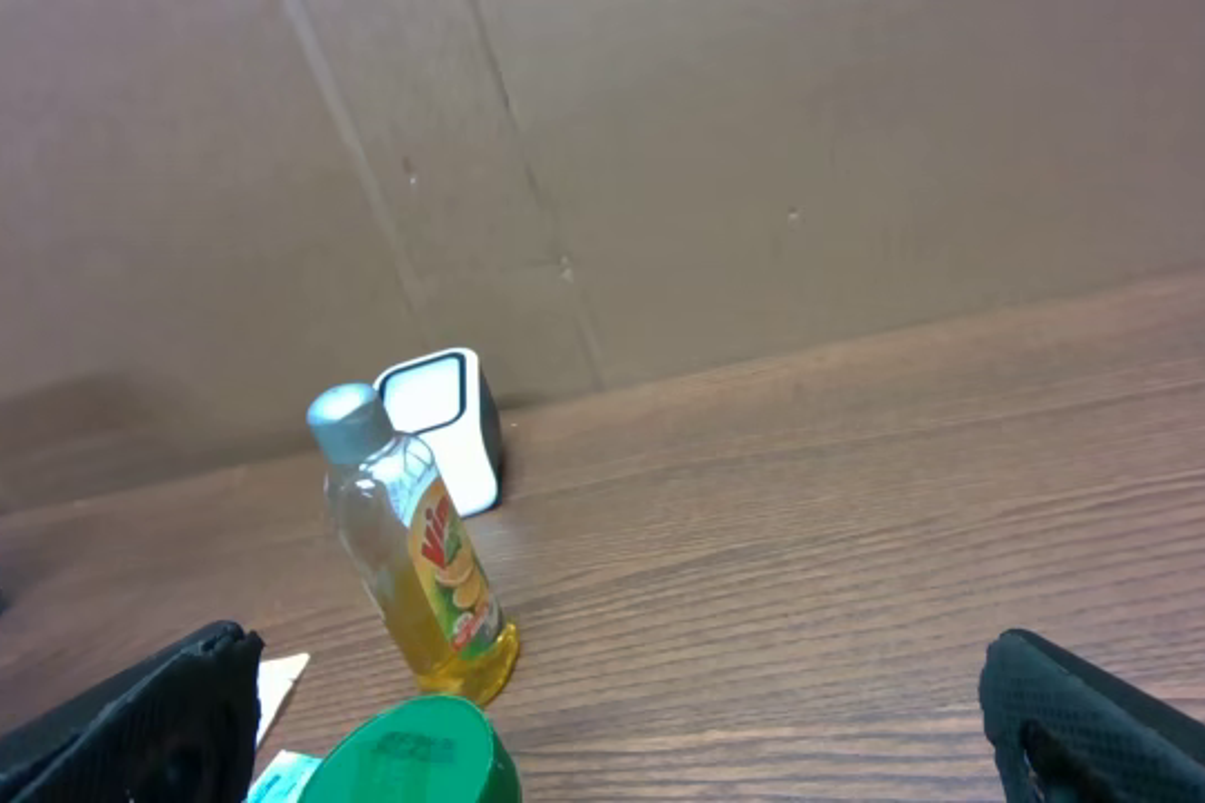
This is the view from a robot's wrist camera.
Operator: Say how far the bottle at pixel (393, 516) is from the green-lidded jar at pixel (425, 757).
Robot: 11.4 cm.
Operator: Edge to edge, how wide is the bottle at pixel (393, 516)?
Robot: 4.9 cm.
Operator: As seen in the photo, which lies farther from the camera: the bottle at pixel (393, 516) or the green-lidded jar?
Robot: The bottle.
